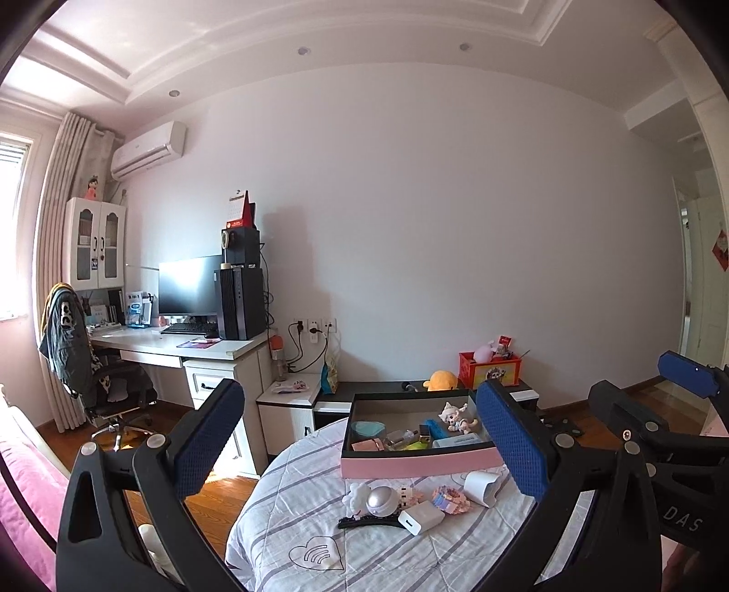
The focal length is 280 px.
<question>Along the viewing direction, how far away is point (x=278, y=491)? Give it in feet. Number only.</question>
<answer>1.2</answer>
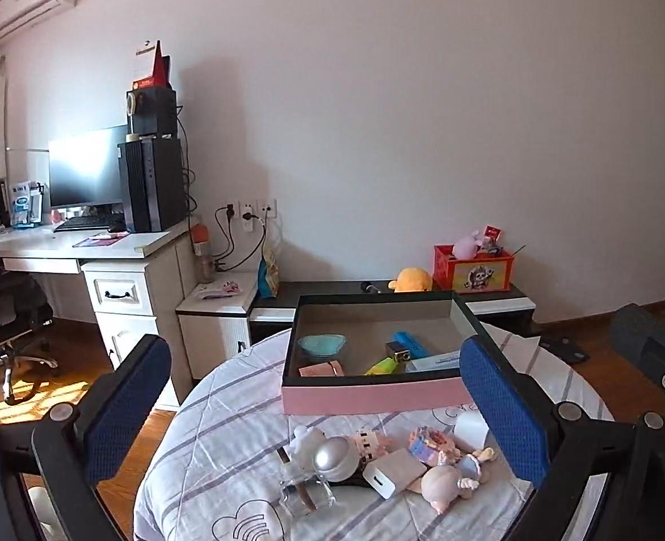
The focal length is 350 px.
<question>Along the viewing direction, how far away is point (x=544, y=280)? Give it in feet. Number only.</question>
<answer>5.5</answer>
